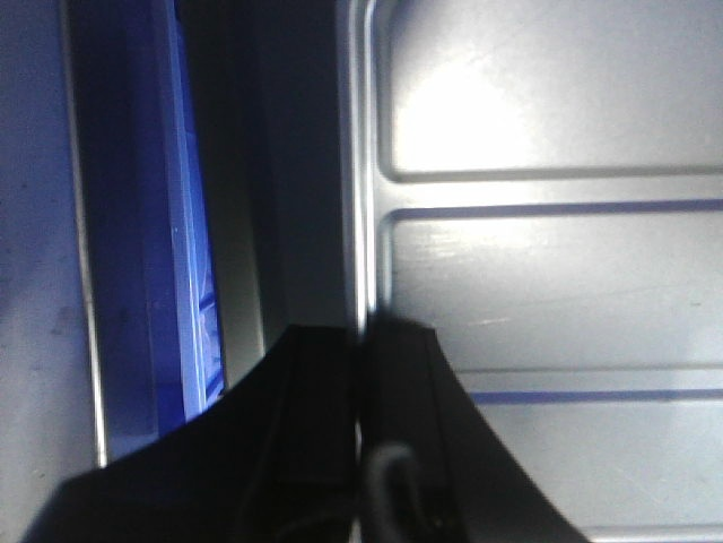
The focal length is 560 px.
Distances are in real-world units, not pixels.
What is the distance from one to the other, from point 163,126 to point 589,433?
0.172 meters

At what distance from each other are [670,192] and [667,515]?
8.5 cm

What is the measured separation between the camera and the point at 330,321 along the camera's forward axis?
185 millimetres

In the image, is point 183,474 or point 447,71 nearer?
point 183,474

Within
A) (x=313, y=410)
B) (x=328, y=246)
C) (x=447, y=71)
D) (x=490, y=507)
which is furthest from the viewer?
(x=328, y=246)

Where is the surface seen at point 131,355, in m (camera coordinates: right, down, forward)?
(-0.082, 0.041, 0.211)

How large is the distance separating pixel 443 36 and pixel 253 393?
0.265 feet

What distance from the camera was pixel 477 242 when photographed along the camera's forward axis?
0.124 meters

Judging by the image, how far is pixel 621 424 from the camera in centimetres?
13.8

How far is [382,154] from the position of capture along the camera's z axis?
0.404 ft

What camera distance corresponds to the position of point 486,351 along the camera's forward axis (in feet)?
0.442

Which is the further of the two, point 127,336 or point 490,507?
point 127,336

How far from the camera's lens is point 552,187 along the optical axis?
0.396 feet

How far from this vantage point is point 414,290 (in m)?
0.129

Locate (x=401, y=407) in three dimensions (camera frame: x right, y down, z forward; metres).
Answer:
(0.008, 0.024, 0.083)

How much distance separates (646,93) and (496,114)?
0.104 ft

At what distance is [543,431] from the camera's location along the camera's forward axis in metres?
0.141

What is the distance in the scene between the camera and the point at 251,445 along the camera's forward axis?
7.1 centimetres

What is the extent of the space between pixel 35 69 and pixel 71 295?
75mm

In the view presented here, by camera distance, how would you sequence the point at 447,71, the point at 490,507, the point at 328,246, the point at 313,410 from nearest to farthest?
the point at 490,507 → the point at 313,410 → the point at 447,71 → the point at 328,246

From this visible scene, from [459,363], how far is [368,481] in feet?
0.226

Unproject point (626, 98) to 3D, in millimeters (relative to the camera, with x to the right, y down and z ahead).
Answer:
(59, -31, 119)
